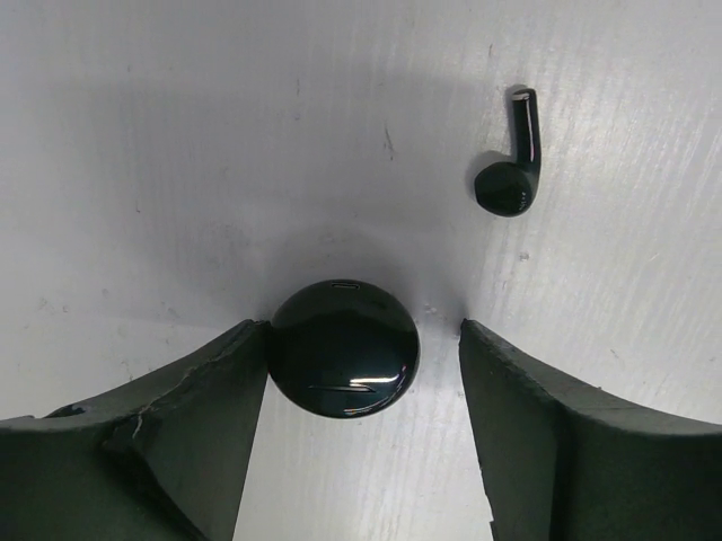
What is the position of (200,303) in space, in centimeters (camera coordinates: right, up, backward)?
(-5.4, -1.0, -14.7)

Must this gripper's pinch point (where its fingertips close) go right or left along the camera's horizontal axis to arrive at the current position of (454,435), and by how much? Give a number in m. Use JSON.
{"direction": "right", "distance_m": 0.037}

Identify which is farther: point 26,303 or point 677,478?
point 26,303

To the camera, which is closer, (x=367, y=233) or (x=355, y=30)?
(x=355, y=30)

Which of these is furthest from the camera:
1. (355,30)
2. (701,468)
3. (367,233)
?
(367,233)

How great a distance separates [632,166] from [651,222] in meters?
0.020

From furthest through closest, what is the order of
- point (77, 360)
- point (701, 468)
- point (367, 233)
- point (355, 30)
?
1. point (77, 360)
2. point (367, 233)
3. point (355, 30)
4. point (701, 468)

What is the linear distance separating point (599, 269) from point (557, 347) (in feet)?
0.104

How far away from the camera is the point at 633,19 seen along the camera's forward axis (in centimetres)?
10.6

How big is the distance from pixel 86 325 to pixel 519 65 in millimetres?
158

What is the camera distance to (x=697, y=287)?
0.141 metres

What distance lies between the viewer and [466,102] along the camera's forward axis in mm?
115

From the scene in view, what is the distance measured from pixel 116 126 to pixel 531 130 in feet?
0.367

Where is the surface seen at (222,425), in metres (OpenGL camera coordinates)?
(-0.033, -0.036, -0.104)

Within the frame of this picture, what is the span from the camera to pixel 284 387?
5.45 inches

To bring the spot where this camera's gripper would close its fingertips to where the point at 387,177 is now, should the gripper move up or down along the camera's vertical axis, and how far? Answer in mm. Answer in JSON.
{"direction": "up", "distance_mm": 46}

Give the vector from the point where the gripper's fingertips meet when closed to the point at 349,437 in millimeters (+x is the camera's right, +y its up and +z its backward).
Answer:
(-5, -47, -28)

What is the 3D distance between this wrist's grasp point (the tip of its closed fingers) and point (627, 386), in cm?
10.2

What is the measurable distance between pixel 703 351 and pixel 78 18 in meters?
0.215

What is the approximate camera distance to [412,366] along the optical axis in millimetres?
138

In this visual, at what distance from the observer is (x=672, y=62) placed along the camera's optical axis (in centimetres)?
11.0

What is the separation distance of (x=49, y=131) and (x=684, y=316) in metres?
0.203

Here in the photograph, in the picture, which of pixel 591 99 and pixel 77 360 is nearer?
pixel 591 99

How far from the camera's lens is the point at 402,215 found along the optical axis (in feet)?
0.430

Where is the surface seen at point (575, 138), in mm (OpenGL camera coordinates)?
(58, 37, -120)

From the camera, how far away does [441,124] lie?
0.118 meters

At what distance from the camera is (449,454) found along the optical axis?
0.181 metres
